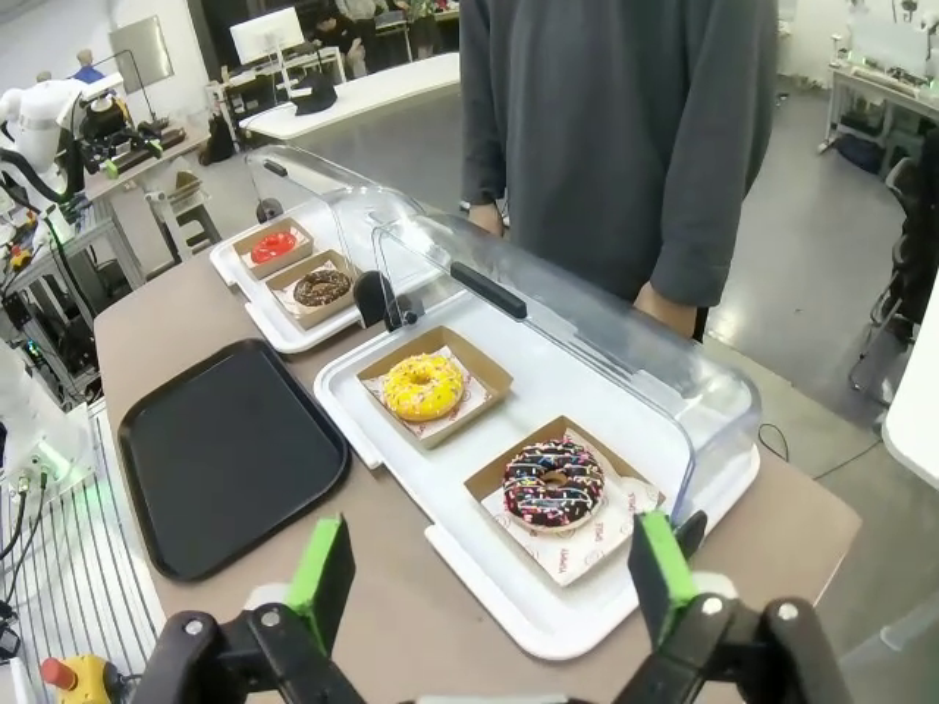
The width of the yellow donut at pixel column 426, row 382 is 8.7 cm.
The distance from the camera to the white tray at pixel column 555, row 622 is 39.8 cm.
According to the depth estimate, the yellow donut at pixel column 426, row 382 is 60.8 cm from the camera.
